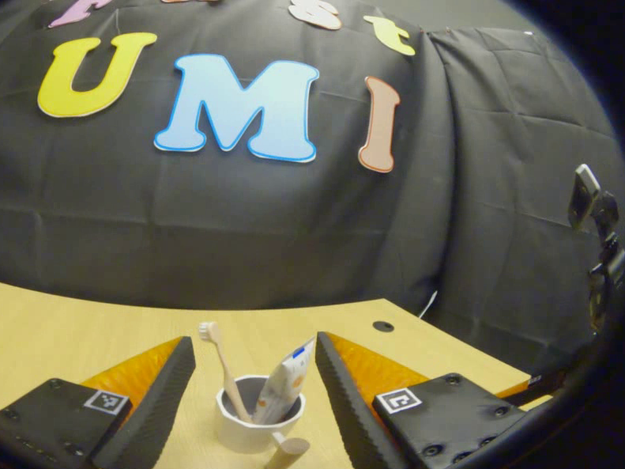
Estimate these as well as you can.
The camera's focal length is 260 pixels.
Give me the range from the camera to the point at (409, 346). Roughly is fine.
about 500 mm

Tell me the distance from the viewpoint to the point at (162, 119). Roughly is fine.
about 484 mm

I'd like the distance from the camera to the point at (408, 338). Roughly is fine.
about 540 mm

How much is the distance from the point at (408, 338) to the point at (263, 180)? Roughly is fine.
about 577 mm

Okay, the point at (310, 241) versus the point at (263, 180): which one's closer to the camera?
the point at (263, 180)

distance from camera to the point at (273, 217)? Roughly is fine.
about 661 mm

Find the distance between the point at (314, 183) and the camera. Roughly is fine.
about 699 mm

